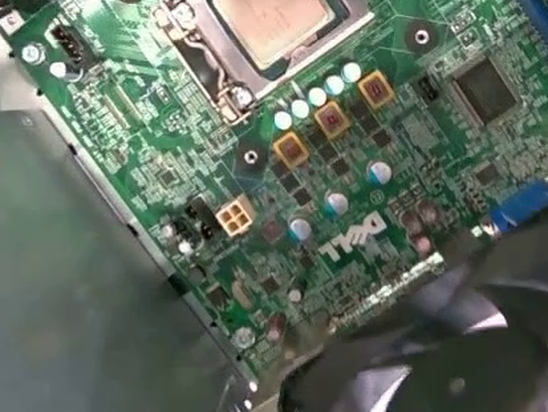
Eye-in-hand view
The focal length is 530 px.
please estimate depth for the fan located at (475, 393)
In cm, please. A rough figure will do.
Around 10 centimeters.
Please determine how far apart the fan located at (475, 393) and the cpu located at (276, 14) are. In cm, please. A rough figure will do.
Around 13 centimeters.
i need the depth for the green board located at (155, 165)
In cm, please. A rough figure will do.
Around 20 centimeters.
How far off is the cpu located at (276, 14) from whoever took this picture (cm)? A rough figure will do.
Around 18 centimeters.
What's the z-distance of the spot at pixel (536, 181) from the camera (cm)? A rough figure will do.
Around 18 centimeters.
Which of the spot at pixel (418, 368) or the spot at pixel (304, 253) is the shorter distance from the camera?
The spot at pixel (418, 368).
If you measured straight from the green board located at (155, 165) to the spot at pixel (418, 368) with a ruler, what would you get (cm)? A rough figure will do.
Around 12 centimeters.
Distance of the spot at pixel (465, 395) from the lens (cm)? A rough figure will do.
Around 10 centimeters.
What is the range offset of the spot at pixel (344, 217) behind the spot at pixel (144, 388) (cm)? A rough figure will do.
Around 3 centimeters.
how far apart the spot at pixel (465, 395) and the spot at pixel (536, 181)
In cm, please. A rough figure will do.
Around 11 centimeters.
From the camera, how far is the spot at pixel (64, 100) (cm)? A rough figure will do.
Around 20 centimeters.
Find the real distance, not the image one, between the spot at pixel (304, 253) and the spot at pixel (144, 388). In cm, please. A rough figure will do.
Around 7 centimeters.
